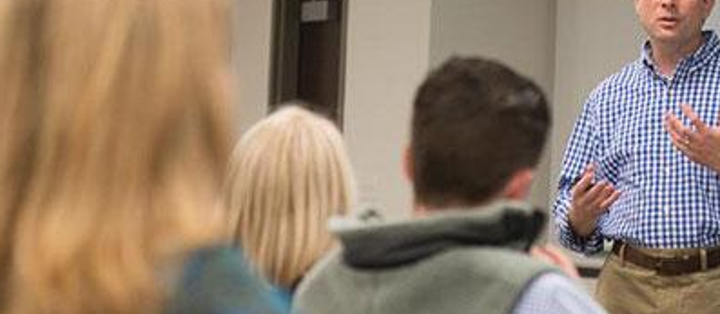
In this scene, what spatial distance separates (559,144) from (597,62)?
1.69 feet

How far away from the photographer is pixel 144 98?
54.3 inches

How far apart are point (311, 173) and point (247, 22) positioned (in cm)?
946

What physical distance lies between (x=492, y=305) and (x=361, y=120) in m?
8.87

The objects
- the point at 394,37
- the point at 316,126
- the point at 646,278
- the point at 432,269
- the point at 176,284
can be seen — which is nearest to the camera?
the point at 176,284

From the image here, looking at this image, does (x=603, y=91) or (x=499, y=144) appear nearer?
(x=499, y=144)

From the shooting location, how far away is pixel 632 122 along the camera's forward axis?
5.23 meters

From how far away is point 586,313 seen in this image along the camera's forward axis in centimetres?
259

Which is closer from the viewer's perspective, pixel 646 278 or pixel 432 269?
pixel 432 269

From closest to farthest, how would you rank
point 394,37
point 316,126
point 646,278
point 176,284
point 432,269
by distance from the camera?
point 176,284, point 432,269, point 316,126, point 646,278, point 394,37

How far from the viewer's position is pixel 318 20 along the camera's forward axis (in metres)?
12.1

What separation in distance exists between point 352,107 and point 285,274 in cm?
830

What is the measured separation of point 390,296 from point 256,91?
32.8 ft

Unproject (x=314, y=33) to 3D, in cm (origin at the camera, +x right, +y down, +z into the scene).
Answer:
(-25, -68, 1220)

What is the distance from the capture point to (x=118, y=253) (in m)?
1.36

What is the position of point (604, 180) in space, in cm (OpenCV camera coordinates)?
(57, 6, 519)

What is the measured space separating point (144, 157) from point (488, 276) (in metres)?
1.22

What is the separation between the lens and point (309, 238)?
322cm

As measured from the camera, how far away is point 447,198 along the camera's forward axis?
276 centimetres

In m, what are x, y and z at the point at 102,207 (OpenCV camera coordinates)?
(-0.16, 0.03, 1.37)

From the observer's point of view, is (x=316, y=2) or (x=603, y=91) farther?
(x=316, y=2)

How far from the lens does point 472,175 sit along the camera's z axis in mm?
2738

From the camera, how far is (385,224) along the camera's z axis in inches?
101
